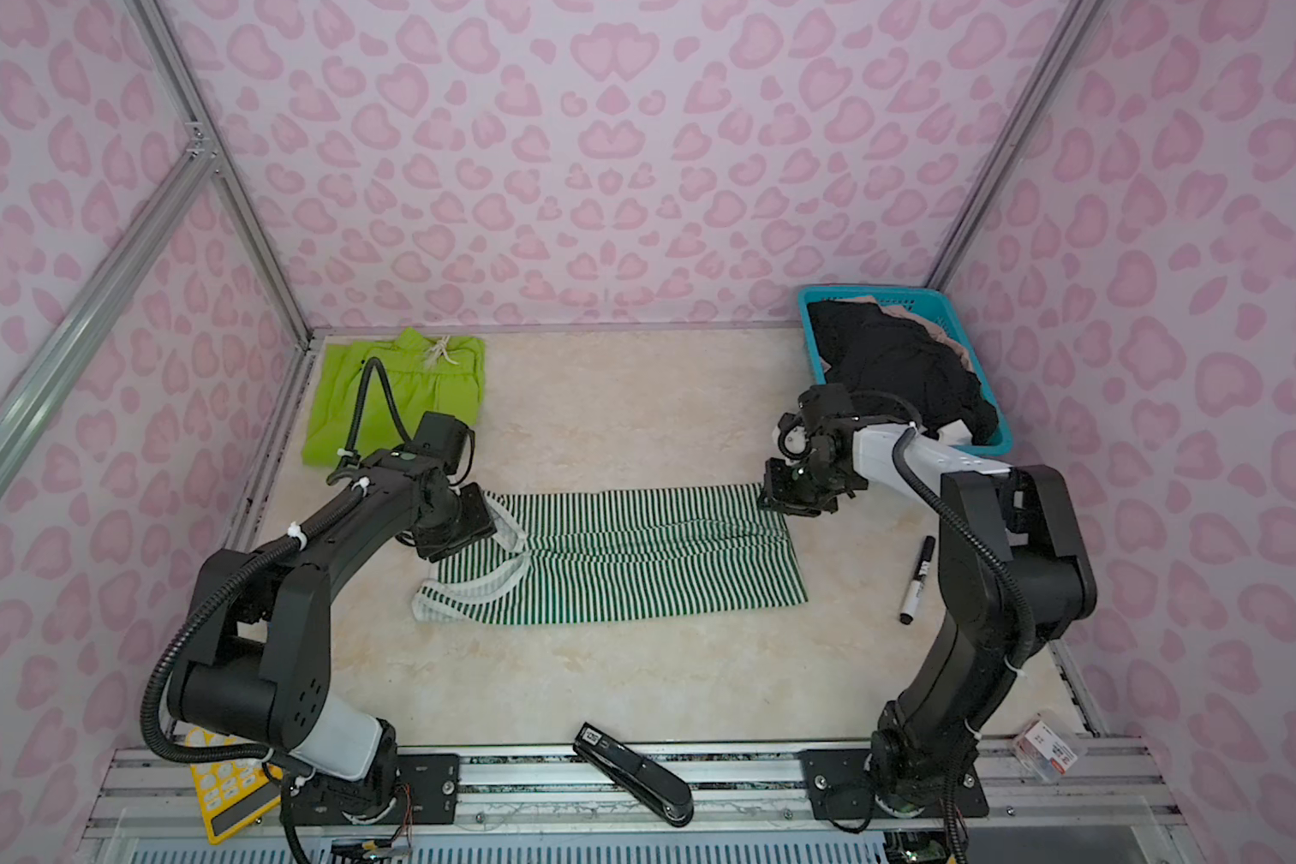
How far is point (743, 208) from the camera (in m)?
1.074
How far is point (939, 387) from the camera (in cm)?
99.6
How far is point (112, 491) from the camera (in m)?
0.785
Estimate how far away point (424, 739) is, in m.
0.796
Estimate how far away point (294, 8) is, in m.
0.840
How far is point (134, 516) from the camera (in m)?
0.823
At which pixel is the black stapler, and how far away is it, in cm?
(659, 789), 69.8 cm
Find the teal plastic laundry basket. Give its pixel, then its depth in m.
(934, 308), 1.132 m
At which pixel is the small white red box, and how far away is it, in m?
(1039, 751), 0.753 m
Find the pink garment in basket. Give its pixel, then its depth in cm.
(897, 309), 114.6 cm
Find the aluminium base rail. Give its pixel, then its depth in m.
(1115, 806), 0.735 m
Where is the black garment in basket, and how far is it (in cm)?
(952, 396), 99.3 cm
